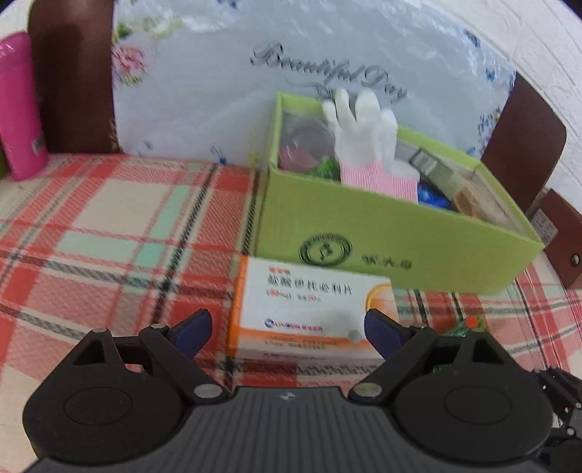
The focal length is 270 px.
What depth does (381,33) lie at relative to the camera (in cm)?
19.8

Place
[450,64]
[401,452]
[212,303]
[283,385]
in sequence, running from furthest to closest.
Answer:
[450,64]
[212,303]
[283,385]
[401,452]

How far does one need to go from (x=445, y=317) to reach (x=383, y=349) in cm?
13.7

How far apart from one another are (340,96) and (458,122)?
0.165 m

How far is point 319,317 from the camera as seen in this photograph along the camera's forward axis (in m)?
0.162

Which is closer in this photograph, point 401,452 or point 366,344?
point 401,452

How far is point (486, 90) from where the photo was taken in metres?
0.227

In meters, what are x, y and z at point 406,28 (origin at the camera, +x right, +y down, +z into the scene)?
(0.123, -0.224, 0.190)

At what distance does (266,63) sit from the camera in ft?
0.733

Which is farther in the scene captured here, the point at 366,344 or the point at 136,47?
the point at 136,47

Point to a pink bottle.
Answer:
(18, 109)

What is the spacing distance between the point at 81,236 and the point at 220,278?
0.130 m

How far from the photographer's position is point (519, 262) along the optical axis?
0.192 m

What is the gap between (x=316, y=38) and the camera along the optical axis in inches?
8.06

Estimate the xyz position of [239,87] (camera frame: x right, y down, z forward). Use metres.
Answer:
(-0.049, -0.162, 0.240)

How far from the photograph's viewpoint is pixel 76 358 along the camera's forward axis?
64 millimetres

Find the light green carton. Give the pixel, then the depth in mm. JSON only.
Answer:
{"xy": [400, 237], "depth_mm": 169}

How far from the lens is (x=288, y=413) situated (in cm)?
5.2

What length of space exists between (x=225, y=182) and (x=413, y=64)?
0.243 meters
